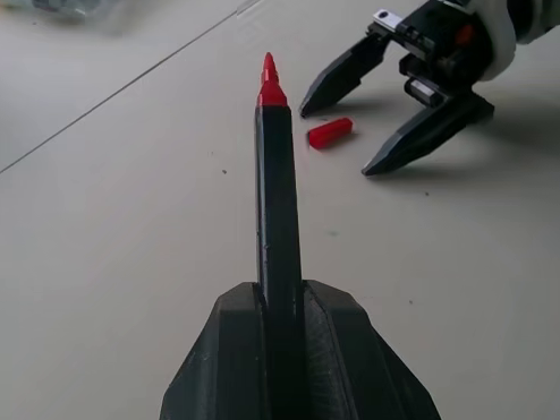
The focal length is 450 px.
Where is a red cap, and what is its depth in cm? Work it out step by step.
Position in the image: (325, 135)
Opposite edges: (309, 143), (351, 122)
Apparent size = sqrt((351 - 309)^2 + (143 - 122)^2) = 47 px
Real size ≈ 3.1 cm
Distance from the camera = focal length * real size / apparent size = 450 * 3.1 / 47 = 29.7 cm
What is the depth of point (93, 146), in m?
0.281
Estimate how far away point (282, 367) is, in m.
0.083
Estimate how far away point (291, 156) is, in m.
0.107
